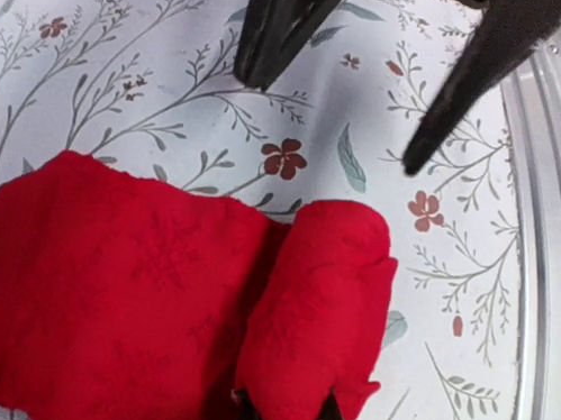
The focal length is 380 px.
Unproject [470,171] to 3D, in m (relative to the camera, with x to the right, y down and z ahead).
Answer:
(0.092, -0.019, 0.169)

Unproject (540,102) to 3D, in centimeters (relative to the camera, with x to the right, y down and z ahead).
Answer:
(17.9, -7.5, 21.7)

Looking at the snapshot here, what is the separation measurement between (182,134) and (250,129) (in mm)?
26

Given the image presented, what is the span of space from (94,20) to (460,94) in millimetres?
157

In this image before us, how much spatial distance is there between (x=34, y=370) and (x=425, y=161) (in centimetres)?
12.0

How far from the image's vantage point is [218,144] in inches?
5.48

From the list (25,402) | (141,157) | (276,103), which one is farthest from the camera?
(276,103)

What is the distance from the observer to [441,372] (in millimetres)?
127

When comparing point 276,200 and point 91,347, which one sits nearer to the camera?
point 91,347

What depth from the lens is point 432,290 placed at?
139 mm

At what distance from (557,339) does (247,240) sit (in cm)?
15.7

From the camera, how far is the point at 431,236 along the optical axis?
0.15m

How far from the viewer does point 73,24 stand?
14.5cm

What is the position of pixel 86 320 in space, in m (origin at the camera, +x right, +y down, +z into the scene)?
(-0.054, 0.031, 0.095)

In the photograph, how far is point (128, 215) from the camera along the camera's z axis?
0.11 metres

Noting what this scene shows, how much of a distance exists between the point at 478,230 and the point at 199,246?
12.1 centimetres

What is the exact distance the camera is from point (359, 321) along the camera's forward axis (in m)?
0.09

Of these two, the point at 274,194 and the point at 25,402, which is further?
the point at 274,194

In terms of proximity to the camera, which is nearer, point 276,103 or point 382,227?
point 382,227

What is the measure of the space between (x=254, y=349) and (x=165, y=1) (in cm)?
16.2

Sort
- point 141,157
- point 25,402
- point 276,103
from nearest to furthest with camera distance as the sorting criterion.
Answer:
point 25,402 < point 141,157 < point 276,103

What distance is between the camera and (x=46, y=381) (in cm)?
8.5

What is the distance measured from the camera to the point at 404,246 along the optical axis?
14.3 cm
